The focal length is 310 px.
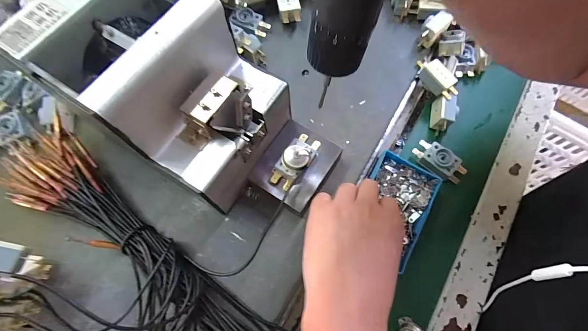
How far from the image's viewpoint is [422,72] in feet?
1.230

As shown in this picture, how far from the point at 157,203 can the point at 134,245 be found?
53 mm

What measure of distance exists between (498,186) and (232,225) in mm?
301

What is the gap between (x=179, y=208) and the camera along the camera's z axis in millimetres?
320

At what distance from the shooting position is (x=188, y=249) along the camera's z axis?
1.011 ft

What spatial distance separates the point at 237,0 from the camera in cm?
38.4

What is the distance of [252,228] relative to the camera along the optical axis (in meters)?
0.311

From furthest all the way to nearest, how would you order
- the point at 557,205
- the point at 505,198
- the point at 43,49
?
the point at 505,198 → the point at 557,205 → the point at 43,49

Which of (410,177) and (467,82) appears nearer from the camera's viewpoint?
(410,177)

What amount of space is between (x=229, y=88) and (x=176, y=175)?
8.3 cm

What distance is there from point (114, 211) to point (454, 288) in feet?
1.150

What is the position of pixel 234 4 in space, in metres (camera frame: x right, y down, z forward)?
(-0.075, -0.203, 0.385)

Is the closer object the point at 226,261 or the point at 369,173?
the point at 226,261

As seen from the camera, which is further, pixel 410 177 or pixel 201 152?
pixel 410 177

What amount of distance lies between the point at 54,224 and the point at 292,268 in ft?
0.839

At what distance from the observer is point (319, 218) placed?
0.828 ft

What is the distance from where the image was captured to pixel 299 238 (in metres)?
0.305

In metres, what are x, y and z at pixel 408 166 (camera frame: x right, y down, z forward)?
(0.128, 0.001, 0.344)

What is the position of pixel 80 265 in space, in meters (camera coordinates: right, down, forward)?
(-0.216, 0.101, 0.309)

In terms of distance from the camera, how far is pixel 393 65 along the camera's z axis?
1.257 feet

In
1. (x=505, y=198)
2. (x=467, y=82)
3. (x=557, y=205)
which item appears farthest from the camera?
(x=467, y=82)

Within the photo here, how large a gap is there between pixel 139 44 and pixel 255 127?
0.107 metres

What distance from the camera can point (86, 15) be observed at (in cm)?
23.8
